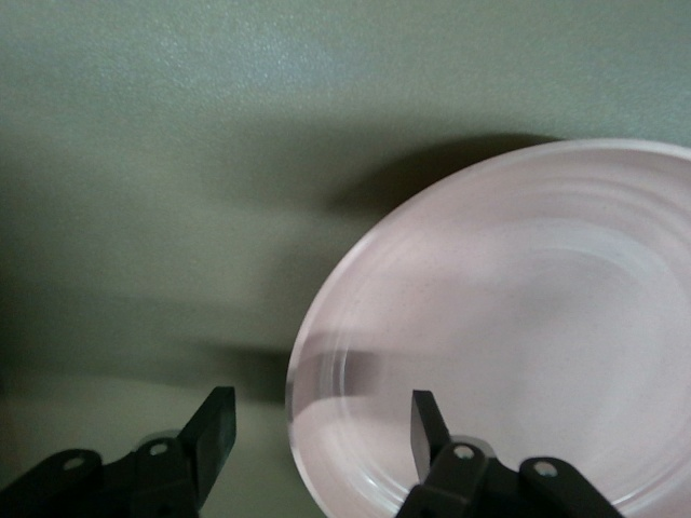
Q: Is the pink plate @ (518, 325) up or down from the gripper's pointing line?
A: up
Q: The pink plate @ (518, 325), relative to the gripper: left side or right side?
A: right
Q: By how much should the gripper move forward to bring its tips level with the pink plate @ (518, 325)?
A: 0.3 inches
